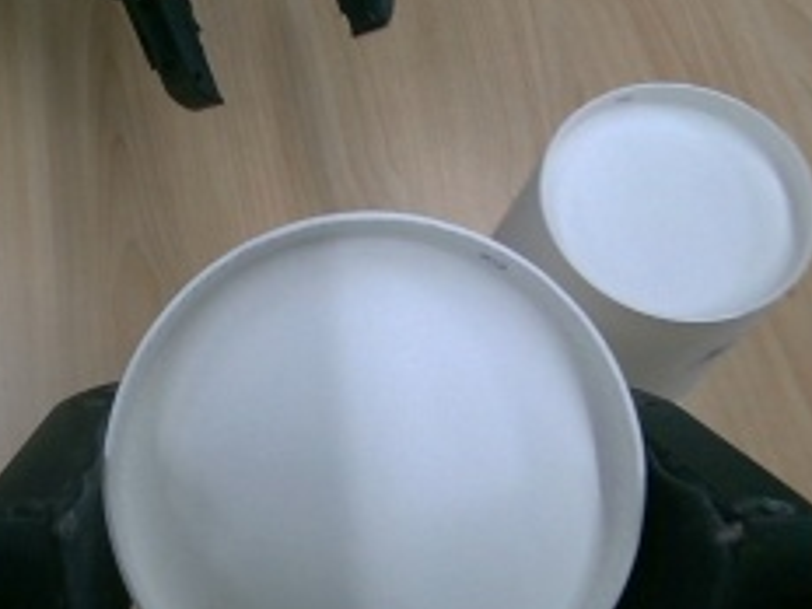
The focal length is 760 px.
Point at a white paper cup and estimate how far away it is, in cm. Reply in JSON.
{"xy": [659, 215], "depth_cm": 15.2}
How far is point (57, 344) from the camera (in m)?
0.342
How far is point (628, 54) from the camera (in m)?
0.374
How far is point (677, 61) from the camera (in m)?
0.371
